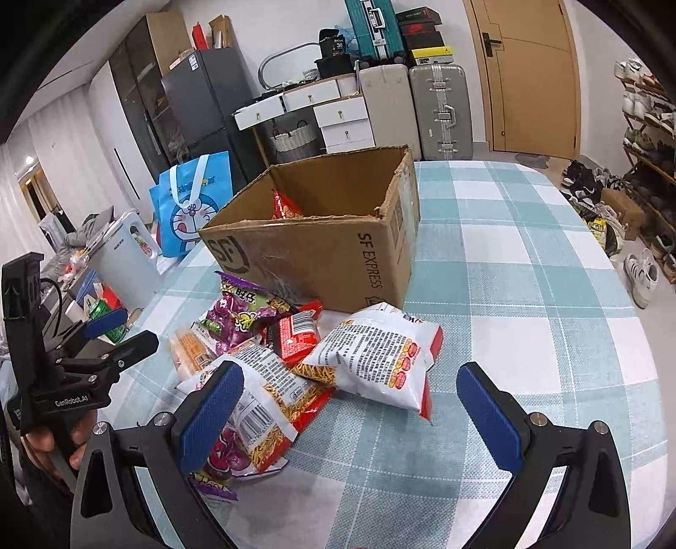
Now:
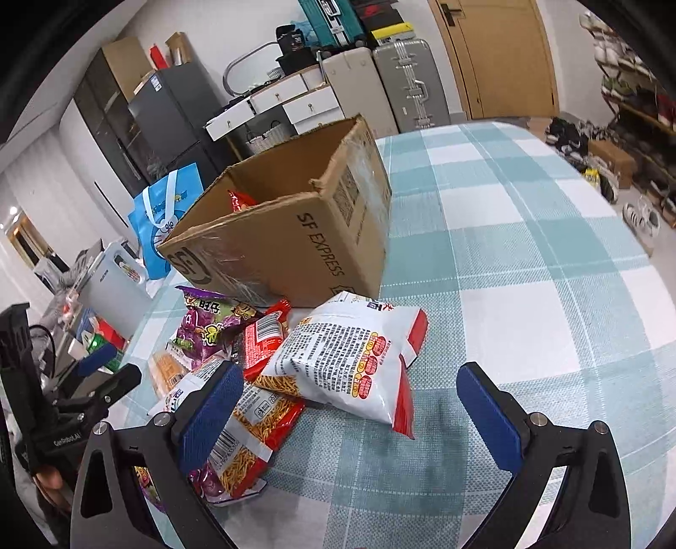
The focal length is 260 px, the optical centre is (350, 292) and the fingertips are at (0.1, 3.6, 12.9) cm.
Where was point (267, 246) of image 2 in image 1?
[320, 253]
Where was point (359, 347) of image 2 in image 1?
[397, 348]
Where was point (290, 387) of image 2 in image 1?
[328, 376]
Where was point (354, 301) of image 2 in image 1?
[392, 311]
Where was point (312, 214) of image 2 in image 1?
[371, 235]
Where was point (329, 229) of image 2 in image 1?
[381, 250]
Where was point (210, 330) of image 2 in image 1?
[243, 317]
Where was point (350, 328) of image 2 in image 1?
[389, 333]
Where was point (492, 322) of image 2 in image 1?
[495, 344]
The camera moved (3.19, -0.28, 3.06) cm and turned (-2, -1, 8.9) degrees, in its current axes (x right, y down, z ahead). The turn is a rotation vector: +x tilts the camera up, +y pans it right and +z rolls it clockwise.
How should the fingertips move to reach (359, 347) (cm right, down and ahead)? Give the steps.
Match in image 1: (397, 348)
Lens distortion: small
Corrected for the turn = (397, 348) rotated by (2, 1, -8.9) degrees = (409, 331)
Disparity in x = 409 − 359 = 50 px
Pixels from centre = 409 − 350 = 59 px
Depth = (focal length × move right − pixels from centre × move ahead) ÷ disparity = (260 × 3.19 − 59 × 3.06) ÷ 50 = (829.4 − 180.54) ÷ 50 = 648.86 ÷ 50 = 13.0 cm
Right of the camera = (x − centre x) × depth ÷ focal length = (359 − 350) × 13.0 ÷ 260 = 0.5 cm
Down from the camera = (y − centre y) × depth ÷ focal length = (347 − 292) × 13.0 ÷ 260 = 2.8 cm
Offset = (right, down, depth) − fingertips = (0.5, 2.8, 13.0) − (0.1, 3.6, 12.9) = (0.4, -0.8, 0.1) cm
Would closing now pinch that exact spot? yes
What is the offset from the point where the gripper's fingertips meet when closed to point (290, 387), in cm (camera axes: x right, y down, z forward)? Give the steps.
Match in image 1: (328, 376)
Lens distortion: small
Corrected for the turn = (328, 376) rotated by (2, 1, -8.9) degrees = (345, 368)
Disparity in x = 345 − 290 = 55 px
Pixels from centre = 345 − 350 = -5 px
Depth = (focal length × move right − pixels from centre × move ahead) ÷ disparity = (260 × 3.19 − (-5) × 3.06) ÷ 55 = (829.4 − (-15.3)) ÷ 55 = 844.7 ÷ 55 = 15.4 cm
Right of the camera ≈ -3.8 cm
Down from the camera ≈ 6.0 cm
Offset = (right, down, depth) − fingertips = (-3.8, 6.0, 15.4) − (0.1, 3.6, 12.9) = (-3.9, 2.4, 2.5) cm
Would closing now pinch that exact spot? no
